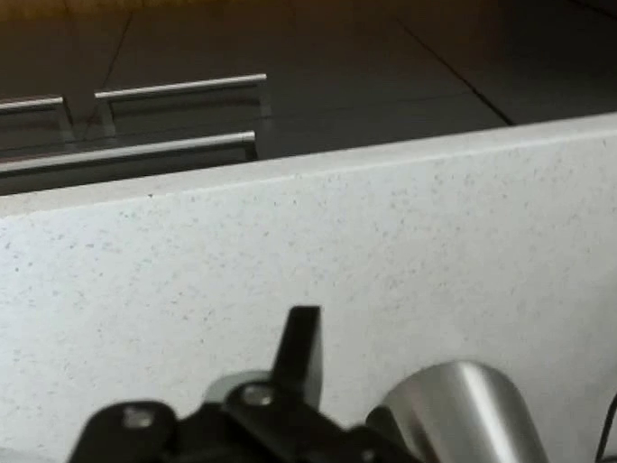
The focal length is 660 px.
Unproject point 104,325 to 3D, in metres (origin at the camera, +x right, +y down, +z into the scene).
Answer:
(-0.164, 0.077, 0.552)

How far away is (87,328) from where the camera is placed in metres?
0.551

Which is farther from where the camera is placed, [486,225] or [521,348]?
[521,348]

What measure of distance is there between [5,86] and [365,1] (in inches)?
22.05

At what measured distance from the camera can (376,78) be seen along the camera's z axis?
0.698 meters

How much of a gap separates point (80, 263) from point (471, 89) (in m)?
0.382

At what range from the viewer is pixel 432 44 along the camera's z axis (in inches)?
31.70

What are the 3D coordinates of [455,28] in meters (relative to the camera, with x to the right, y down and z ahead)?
(0.194, -0.268, 0.872)

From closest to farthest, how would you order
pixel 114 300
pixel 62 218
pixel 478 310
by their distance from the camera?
pixel 62 218 < pixel 114 300 < pixel 478 310

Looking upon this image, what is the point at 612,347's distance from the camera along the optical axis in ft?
2.111

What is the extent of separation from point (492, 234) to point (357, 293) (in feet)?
0.414

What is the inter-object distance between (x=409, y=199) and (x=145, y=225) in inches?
8.06

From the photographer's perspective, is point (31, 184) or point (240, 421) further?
point (31, 184)

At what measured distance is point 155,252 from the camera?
52.5 cm

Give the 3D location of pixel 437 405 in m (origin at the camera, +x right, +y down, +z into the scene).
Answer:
(0.118, 0.159, 0.588)

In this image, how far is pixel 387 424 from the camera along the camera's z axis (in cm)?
55.6

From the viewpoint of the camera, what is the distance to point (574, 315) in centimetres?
61.4

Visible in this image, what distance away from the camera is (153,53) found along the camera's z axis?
2.901ft

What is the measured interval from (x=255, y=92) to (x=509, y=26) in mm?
369

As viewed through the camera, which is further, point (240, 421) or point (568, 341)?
point (568, 341)

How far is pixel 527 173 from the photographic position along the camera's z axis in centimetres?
52.8

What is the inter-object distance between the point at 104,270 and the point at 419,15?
63.6cm

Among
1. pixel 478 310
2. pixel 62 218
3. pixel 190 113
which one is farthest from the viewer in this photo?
pixel 190 113
